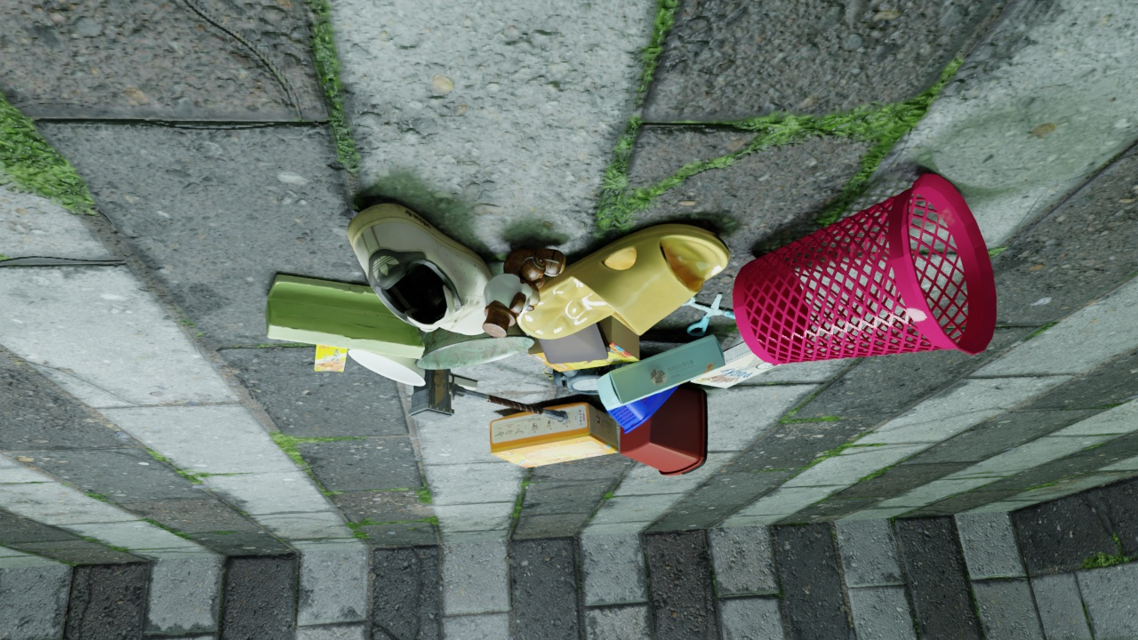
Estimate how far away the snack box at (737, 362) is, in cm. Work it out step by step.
Edge pixels: (690, 381), (774, 365)
Physical size ≈ 13.5 cm
Apparent size = √((774 - 690)² + (381 - 365)²) = 86 px
Focal length ≈ 820 px
Depth = focal length × physical size / apparent size = 820 × 13.5 / 86 = 128.7 cm
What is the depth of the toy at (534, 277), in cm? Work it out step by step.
Edge pixels: (555, 249), (485, 332)
Physical size ≈ 11.8 cm
Apparent size = √((555 - 485)² + (332 - 249)²) = 109 px
Depth = focal length × physical size / apparent size = 820 × 11.8 / 109 = 88.8 cm
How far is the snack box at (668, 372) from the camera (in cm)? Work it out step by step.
Edge pixels: (599, 393), (722, 350)
Physical size ≈ 18.6 cm
Apparent size = √((722 - 599)² + (393 - 350)²) = 130 px
Depth = focal length × physical size / apparent size = 820 × 18.6 / 130 = 117.3 cm
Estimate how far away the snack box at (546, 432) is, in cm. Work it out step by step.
Edge pixels: (490, 447), (618, 426)
Physical size ≈ 23.7 cm
Apparent size = √((618 - 490)² + (447 - 426)²) = 130 px
Depth = focal length × physical size / apparent size = 820 × 23.7 / 130 = 149.5 cm
